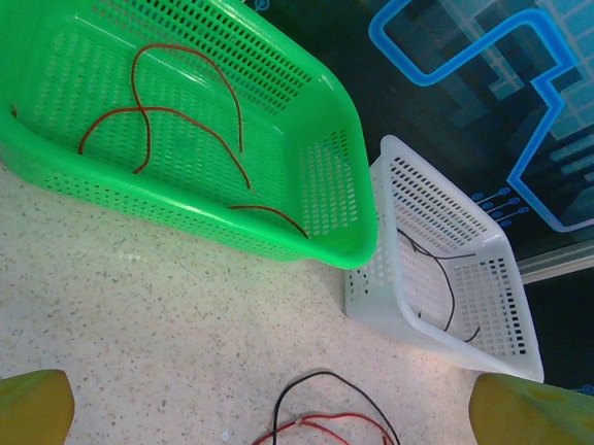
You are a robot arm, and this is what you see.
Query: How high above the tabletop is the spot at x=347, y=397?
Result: Approximately 0 mm.
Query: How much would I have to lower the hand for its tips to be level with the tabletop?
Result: Approximately 239 mm.
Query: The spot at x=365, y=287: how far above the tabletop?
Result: Approximately 50 mm.
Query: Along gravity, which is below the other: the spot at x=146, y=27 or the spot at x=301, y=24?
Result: The spot at x=146, y=27.
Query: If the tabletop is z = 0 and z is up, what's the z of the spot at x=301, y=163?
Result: Approximately 20 mm.
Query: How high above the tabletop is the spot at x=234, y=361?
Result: Approximately 0 mm.
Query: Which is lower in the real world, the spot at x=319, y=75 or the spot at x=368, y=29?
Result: The spot at x=319, y=75.
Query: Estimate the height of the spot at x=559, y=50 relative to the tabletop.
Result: Approximately 281 mm.
